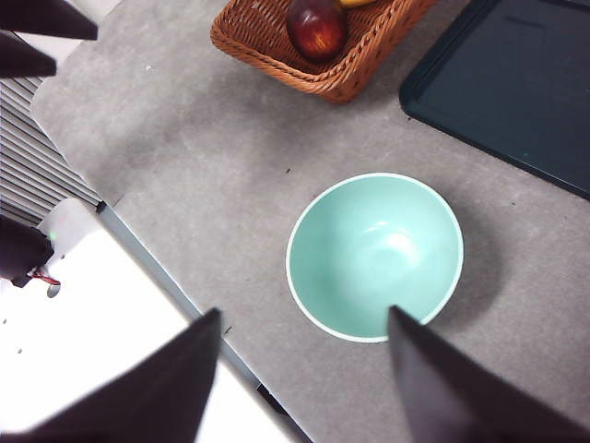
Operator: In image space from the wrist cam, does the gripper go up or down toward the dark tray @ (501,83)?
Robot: Move the hand up.
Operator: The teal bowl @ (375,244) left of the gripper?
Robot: no
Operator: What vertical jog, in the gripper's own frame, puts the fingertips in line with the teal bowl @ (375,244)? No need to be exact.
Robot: You'd move 3 inches down.
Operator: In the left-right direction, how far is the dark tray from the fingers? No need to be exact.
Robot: Approximately 7 inches right.
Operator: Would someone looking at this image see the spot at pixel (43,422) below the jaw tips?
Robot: Yes.
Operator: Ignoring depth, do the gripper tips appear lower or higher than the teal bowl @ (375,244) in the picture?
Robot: In the picture, the gripper tips appear lower than the teal bowl @ (375,244).
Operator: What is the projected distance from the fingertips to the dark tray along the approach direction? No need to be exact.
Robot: It's 10 inches.
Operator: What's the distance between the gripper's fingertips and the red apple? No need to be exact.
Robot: Around 13 inches, I'd say.
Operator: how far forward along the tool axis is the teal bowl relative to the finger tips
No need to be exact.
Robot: I'd say 8 inches.
